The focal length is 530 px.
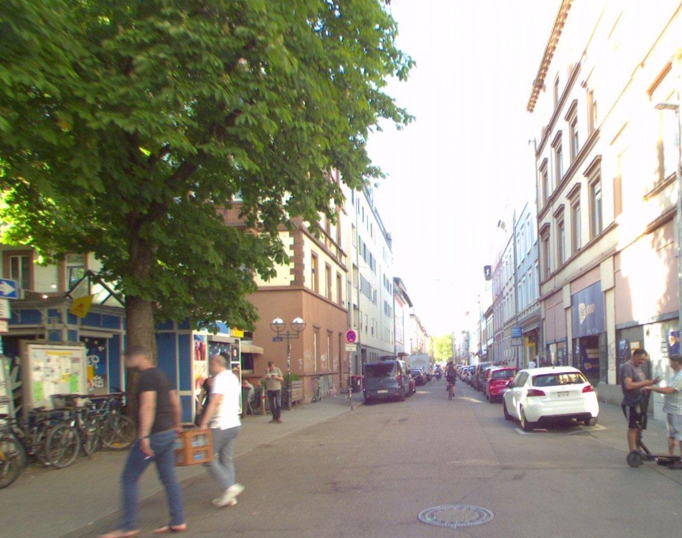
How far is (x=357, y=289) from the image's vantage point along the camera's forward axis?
38.4m

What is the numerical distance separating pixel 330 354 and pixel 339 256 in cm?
611

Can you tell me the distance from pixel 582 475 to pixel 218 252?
8282 mm

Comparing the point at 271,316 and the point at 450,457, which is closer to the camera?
the point at 450,457

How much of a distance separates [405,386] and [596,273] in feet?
34.8

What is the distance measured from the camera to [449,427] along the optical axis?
12.4m

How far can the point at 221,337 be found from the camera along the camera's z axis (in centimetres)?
1579

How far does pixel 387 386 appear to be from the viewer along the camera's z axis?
23.8 metres

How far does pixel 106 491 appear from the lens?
701 centimetres

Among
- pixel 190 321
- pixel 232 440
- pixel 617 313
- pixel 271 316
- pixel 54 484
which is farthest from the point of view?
pixel 271 316

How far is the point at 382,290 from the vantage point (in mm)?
54296

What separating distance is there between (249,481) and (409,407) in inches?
530

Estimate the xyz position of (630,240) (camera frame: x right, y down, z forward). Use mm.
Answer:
(8428, -910, 14505)

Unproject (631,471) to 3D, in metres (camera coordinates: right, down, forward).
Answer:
(4.02, 2.73, 6.44)

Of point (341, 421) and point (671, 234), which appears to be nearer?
point (671, 234)

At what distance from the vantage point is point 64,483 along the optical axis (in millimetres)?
7801

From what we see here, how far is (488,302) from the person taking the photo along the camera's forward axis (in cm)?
6919

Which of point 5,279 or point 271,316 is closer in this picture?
point 5,279

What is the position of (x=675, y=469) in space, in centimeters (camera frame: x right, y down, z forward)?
(466, 271, 638)

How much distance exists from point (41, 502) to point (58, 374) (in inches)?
137

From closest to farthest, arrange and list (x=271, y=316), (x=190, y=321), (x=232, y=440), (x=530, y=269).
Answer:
1. (x=232, y=440)
2. (x=190, y=321)
3. (x=271, y=316)
4. (x=530, y=269)

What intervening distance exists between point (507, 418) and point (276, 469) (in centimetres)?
825

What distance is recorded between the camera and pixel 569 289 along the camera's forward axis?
2176cm
